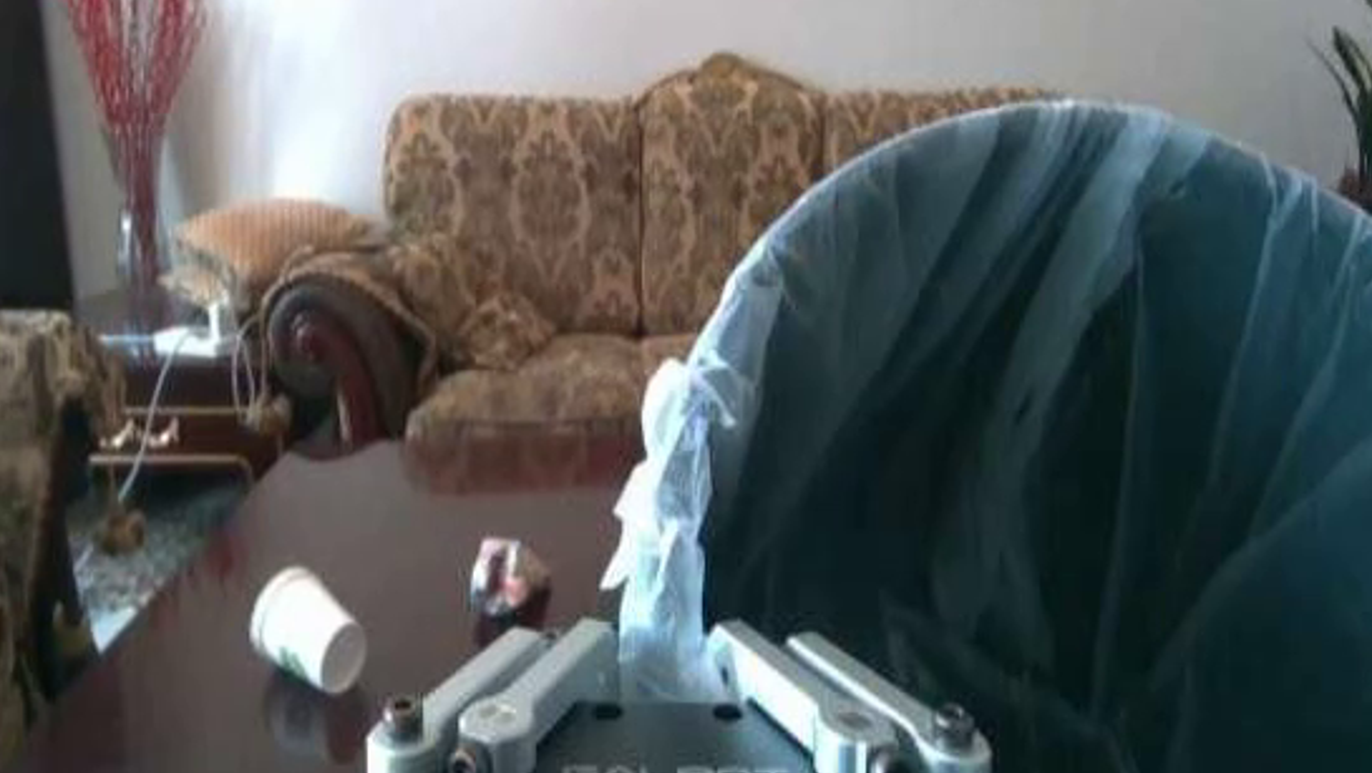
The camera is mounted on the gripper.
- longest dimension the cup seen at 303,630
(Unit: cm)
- Looks like 11.6 centimeters.
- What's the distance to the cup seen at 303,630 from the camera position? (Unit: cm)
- Looks like 78.3 centimeters.
